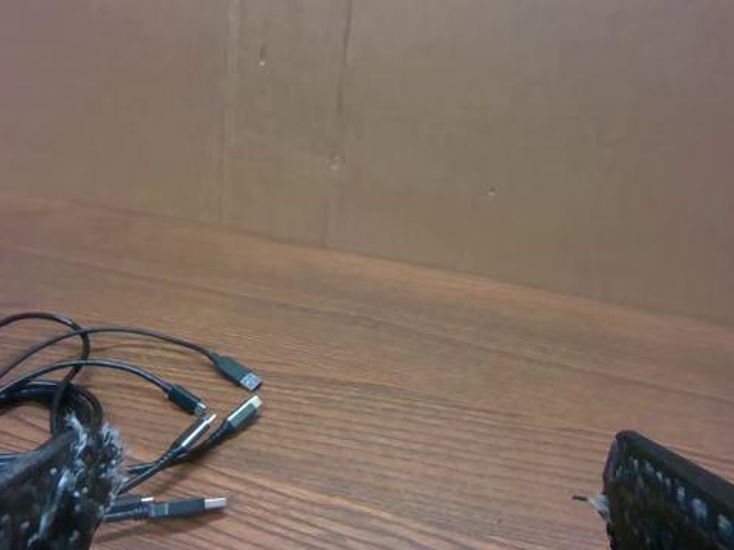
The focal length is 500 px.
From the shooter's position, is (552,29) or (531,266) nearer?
(552,29)

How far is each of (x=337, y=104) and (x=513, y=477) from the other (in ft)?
1.449

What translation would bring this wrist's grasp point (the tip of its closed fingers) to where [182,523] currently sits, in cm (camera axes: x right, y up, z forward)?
(-10.3, -10.6, 18.3)

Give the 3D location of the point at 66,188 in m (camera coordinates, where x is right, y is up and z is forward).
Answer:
(-0.428, 0.123, 0.699)

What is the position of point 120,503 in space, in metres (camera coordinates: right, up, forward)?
(-0.140, -0.130, 0.280)

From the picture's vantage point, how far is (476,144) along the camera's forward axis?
570 millimetres

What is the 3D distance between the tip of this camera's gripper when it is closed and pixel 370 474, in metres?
0.248

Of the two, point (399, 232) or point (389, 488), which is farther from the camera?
point (399, 232)

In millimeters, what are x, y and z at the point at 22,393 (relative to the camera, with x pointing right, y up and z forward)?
(-240, -82, 342)

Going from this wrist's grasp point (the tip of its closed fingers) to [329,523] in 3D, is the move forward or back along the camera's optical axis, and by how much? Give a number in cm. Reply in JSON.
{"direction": "forward", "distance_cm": 19.4}

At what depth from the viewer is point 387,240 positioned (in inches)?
25.05

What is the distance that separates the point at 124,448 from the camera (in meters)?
0.321

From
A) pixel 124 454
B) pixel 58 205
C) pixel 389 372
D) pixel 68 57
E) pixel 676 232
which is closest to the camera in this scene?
pixel 124 454

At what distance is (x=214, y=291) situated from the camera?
0.519m

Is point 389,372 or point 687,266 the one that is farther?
point 687,266

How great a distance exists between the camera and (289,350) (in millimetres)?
440

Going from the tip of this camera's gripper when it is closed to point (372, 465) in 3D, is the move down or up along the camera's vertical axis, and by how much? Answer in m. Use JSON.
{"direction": "down", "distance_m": 0.093}

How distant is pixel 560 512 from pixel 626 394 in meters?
0.167

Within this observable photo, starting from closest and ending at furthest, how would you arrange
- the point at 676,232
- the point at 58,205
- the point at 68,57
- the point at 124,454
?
the point at 124,454, the point at 676,232, the point at 68,57, the point at 58,205

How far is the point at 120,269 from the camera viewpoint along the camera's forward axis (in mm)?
537

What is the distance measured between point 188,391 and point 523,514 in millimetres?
250

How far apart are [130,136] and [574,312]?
0.600m

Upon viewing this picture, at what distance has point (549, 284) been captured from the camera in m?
0.615

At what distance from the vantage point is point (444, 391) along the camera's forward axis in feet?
1.347

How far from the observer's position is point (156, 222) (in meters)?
0.672

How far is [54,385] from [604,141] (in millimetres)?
566

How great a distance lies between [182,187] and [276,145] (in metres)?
0.148
